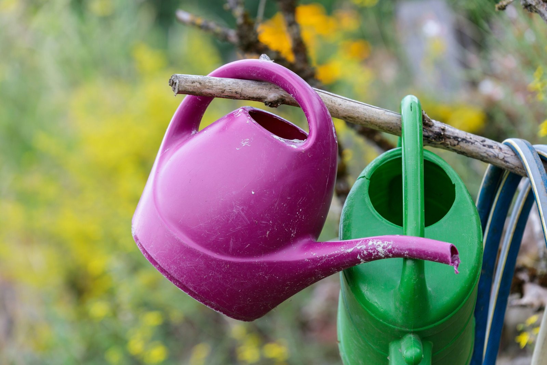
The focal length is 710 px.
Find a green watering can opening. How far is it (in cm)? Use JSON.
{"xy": [393, 191], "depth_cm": 92.2}
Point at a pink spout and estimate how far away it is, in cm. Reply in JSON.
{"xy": [381, 250], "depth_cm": 70.1}
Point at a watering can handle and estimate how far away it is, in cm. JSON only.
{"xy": [259, 74], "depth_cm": 78.4}
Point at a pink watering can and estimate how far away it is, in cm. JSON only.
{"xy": [253, 204], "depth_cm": 73.2}
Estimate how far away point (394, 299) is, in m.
0.729
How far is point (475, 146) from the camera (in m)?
0.845
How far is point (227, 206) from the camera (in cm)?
73.2
